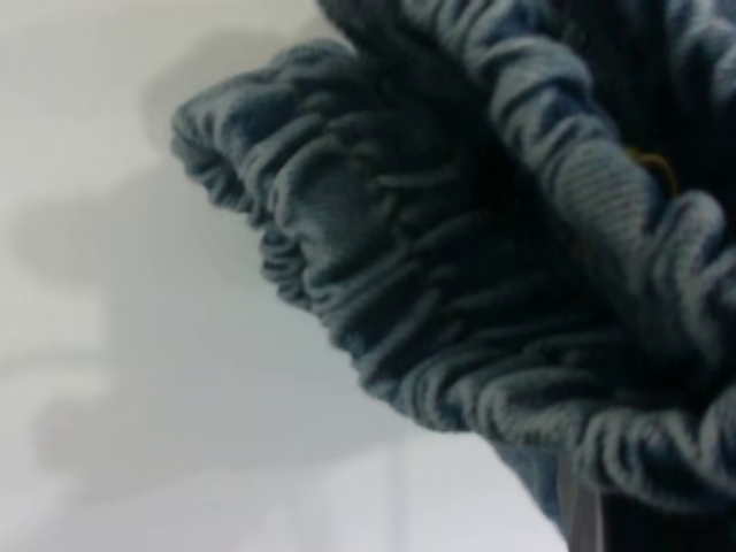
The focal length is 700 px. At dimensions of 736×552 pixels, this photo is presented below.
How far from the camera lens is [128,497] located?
0.239 metres

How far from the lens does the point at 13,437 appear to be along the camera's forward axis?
0.229m

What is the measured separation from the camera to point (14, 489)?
8.97 inches

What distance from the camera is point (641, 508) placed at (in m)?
0.091

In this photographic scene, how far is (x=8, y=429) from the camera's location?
22.9 cm

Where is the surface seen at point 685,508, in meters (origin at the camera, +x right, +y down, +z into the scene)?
(0.041, 0.030, 0.095)

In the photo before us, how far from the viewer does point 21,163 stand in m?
0.239

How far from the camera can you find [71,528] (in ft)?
0.764

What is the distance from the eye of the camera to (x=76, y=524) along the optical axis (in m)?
0.233

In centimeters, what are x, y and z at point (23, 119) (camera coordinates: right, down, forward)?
(-11.9, -5.6, 24.1)

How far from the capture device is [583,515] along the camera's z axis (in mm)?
113
